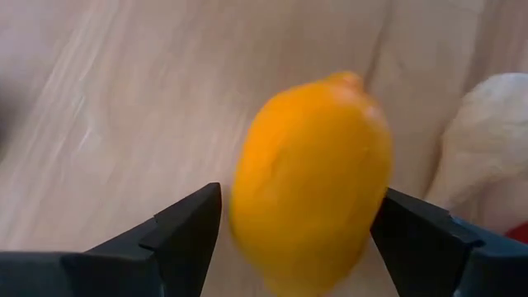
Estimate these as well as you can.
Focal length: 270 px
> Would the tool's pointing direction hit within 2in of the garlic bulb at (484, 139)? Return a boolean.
false
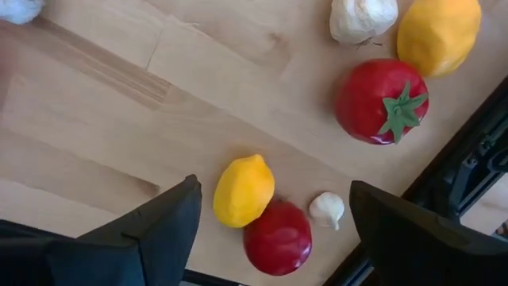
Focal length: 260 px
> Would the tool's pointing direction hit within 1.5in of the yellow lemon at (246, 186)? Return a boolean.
false
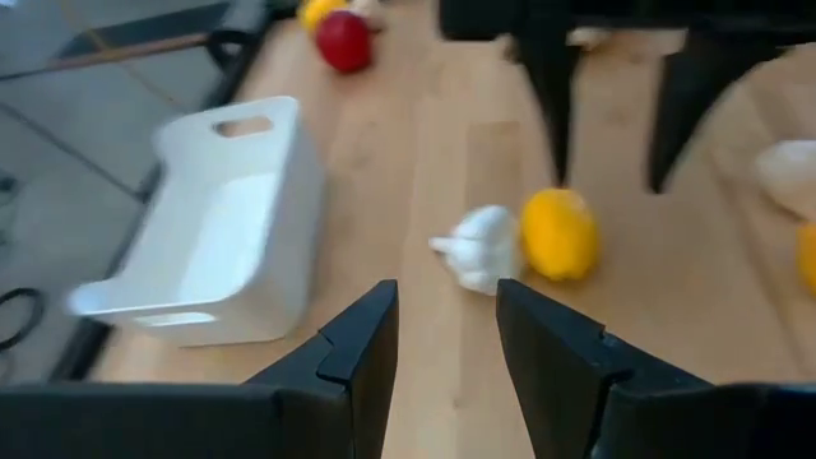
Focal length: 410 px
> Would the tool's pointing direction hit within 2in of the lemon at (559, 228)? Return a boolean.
false
